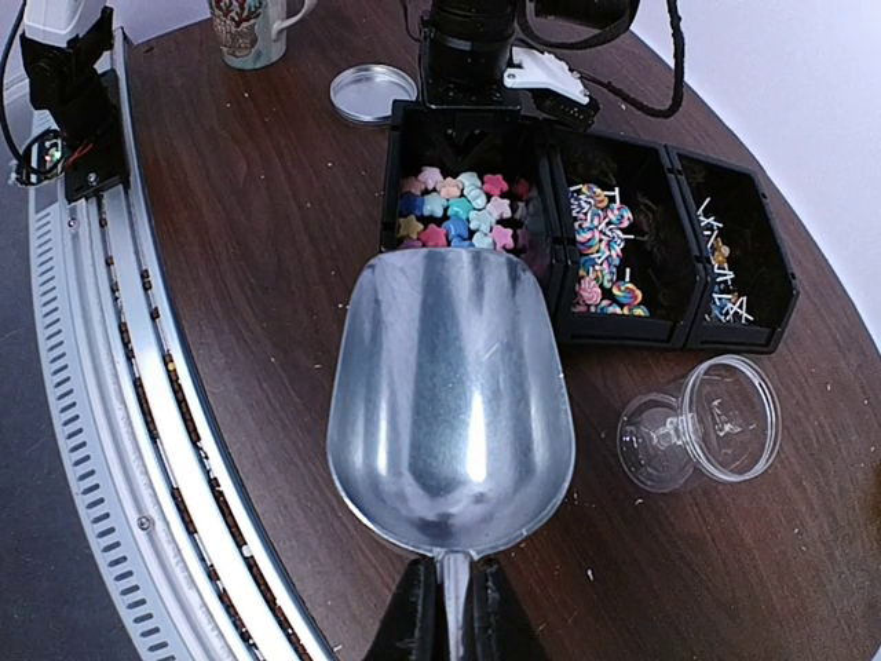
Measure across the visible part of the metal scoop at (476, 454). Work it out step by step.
Physical size ≈ 5.7 cm
Edge pixels: (328, 454), (574, 454)
Size in pixels = 574 - 328 = 246 px
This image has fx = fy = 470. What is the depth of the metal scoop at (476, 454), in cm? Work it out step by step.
Depth = focal length * physical size / size in pixels = 470 * 5.7 / 246 = 10.9 cm
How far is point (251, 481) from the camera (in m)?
0.286
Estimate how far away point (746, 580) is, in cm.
30.8
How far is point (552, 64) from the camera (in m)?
0.315
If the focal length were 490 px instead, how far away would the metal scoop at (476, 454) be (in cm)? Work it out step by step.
Depth = focal length * physical size / size in pixels = 490 * 5.7 / 246 = 11.4 cm
